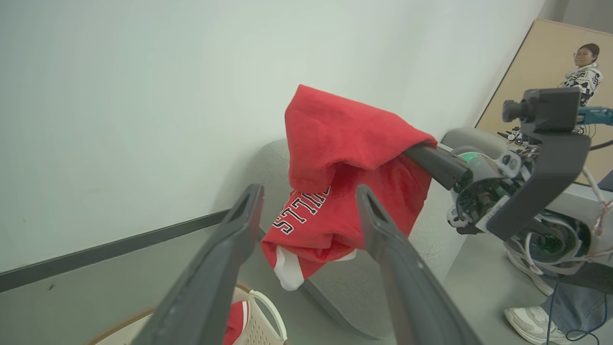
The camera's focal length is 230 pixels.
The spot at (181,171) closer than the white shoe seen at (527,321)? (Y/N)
Y
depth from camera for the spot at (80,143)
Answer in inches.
16.2 in
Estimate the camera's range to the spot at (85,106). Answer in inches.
15.3 in
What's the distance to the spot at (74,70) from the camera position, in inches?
13.9 in
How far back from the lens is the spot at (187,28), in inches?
17.0 in
